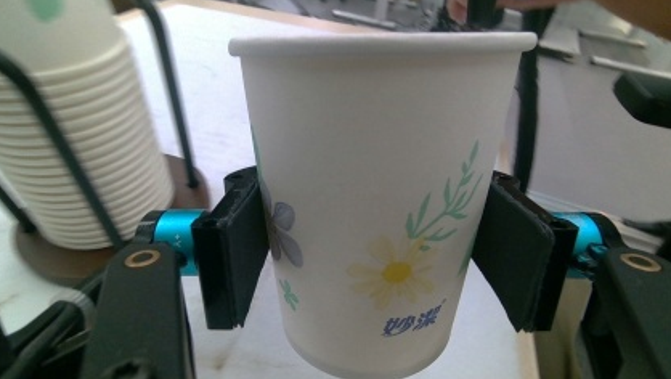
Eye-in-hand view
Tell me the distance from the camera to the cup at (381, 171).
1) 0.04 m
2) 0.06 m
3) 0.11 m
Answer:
2
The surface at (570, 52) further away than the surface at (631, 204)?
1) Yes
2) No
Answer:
1
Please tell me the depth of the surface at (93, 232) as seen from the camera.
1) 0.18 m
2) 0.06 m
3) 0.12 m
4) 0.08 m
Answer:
1
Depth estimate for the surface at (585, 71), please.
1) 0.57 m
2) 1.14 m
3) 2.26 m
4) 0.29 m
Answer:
3
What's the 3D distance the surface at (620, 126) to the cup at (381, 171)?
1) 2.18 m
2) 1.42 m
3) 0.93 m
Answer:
1
